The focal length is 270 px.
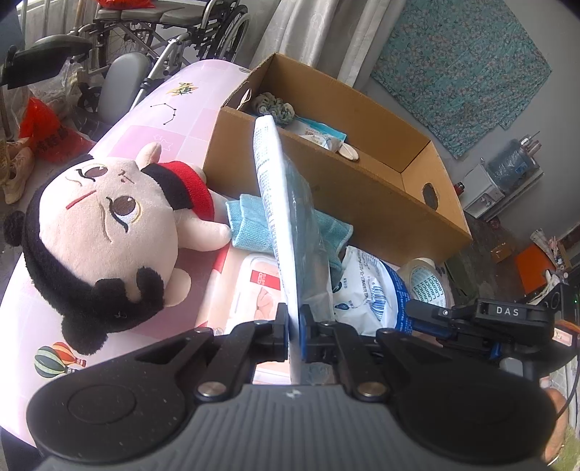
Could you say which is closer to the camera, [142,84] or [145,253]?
[145,253]

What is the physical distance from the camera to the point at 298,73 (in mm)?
452

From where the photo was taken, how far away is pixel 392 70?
50.39 inches

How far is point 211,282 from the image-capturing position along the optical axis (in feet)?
0.733

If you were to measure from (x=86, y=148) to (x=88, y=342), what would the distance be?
3.266ft

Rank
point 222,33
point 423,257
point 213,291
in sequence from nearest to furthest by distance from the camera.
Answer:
point 213,291 < point 423,257 < point 222,33

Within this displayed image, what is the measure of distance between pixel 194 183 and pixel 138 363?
207mm

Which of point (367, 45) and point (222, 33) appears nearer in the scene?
point (367, 45)

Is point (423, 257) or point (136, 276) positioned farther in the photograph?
point (423, 257)

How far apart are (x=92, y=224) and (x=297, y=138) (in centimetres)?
20.3

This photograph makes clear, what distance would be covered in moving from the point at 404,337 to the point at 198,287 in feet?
0.625

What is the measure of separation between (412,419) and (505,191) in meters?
2.356

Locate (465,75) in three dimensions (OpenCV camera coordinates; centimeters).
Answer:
(110.4, -106.6, 119.3)

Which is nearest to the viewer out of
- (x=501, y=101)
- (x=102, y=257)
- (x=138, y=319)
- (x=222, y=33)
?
(x=102, y=257)

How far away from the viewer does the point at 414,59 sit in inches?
47.10

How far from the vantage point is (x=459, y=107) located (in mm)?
1391

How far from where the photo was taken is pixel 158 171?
217 millimetres

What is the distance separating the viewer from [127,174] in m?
0.183

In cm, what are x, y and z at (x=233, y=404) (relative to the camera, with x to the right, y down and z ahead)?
(-1.3, 3.5, 5.1)

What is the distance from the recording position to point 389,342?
0.082 meters

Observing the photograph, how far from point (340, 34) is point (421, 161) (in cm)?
59.2

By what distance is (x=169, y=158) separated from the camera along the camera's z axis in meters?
0.326

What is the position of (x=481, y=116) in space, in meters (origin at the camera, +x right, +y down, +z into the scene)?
(1.337, -0.899, 1.399)
